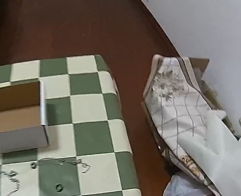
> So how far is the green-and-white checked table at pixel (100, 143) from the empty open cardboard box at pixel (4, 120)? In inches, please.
8.8 in
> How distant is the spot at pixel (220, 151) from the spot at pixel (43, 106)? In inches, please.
21.6 in
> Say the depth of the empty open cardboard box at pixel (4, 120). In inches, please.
18.6 in
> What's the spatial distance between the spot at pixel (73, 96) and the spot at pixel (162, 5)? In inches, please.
50.4 in
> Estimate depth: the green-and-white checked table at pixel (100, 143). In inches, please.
18.2 in
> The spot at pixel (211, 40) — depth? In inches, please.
41.3 in
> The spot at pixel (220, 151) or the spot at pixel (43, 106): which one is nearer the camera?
The spot at pixel (43, 106)
